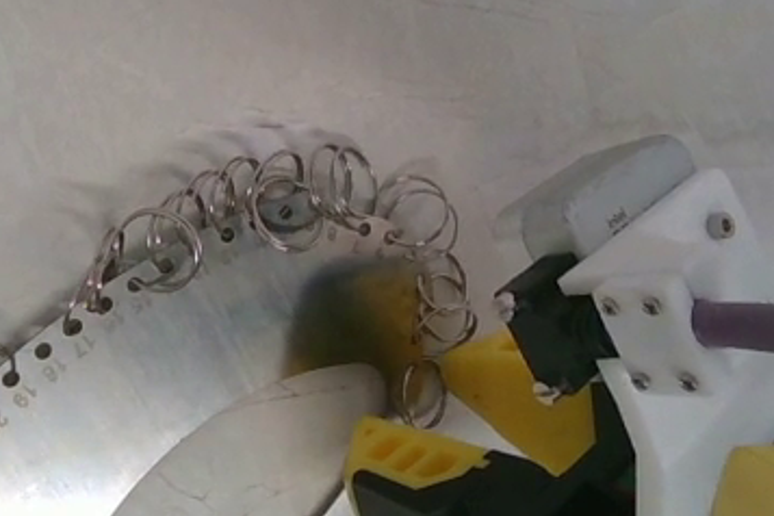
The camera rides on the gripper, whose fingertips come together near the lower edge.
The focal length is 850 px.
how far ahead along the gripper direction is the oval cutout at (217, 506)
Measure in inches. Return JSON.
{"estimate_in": 4.3}

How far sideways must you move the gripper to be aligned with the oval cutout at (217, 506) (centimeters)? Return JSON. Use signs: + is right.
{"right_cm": -1.8}

